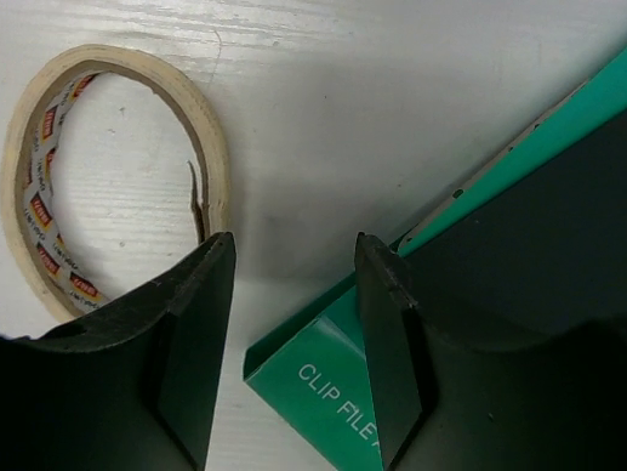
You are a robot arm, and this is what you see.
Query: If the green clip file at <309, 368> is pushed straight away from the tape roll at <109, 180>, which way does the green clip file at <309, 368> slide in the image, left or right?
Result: Right.
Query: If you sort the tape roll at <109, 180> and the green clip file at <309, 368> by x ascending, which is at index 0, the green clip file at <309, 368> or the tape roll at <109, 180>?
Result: The tape roll.
